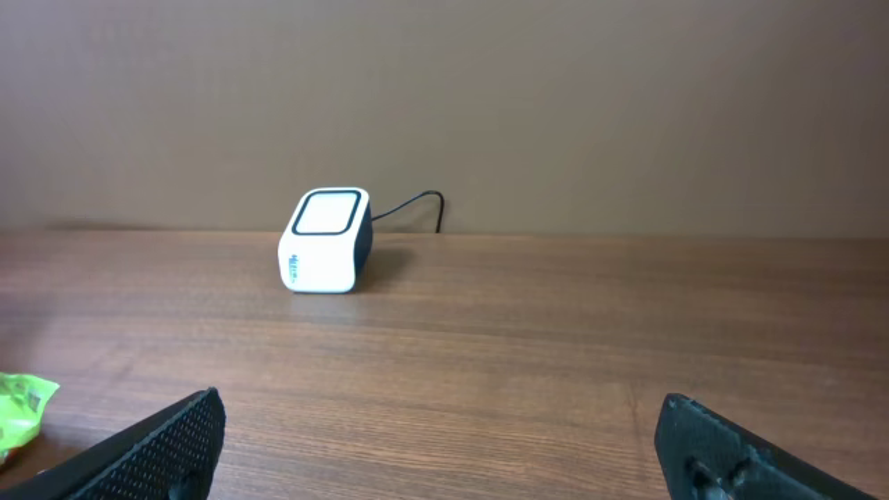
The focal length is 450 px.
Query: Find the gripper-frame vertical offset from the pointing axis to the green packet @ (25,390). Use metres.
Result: 0.153 metres down
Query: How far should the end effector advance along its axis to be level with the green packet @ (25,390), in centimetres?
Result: 17.3 centimetres
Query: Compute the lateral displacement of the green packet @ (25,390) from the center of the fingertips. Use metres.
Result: 0.296 metres to the left
